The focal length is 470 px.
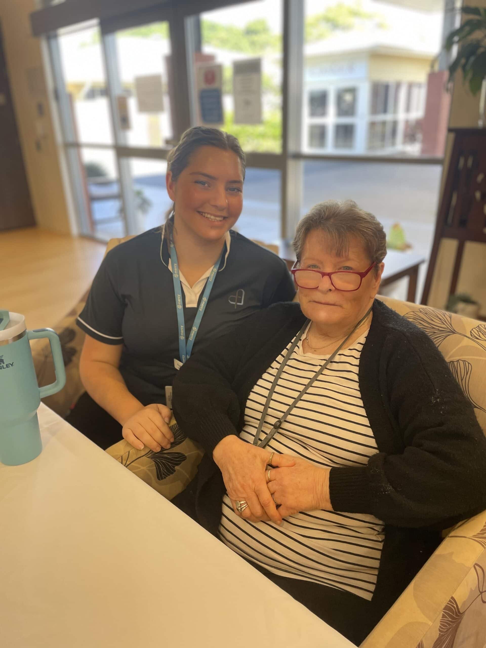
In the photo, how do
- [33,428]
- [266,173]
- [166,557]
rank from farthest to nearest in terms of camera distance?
1. [266,173]
2. [33,428]
3. [166,557]

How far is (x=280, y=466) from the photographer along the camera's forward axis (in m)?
1.03

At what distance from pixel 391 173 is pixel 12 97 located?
5443 mm

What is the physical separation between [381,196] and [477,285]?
1.05m

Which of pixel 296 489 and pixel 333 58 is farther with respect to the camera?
pixel 333 58

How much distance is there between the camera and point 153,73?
4.52 m

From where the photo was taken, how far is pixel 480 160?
8.05ft

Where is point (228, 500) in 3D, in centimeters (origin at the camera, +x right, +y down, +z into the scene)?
(-4, 42, 114)

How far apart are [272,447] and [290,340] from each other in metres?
0.28

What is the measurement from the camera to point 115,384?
1364mm

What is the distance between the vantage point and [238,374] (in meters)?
1.24

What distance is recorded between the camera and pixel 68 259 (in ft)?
17.4

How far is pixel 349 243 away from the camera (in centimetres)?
105

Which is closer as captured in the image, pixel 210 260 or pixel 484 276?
pixel 210 260

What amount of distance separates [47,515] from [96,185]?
231 inches

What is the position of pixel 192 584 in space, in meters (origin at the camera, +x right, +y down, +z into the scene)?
(-0.07, 0.37, 0.68)

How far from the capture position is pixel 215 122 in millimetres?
4016

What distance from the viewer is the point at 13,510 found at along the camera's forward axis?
0.81m

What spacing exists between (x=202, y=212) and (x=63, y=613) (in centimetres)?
98

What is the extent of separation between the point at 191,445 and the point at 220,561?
0.55 metres

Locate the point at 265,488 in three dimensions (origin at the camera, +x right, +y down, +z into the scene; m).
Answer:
(0.05, 0.35, 1.01)

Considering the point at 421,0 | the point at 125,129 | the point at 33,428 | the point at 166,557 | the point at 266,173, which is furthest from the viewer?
the point at 125,129

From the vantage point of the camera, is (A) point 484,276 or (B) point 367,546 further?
(A) point 484,276
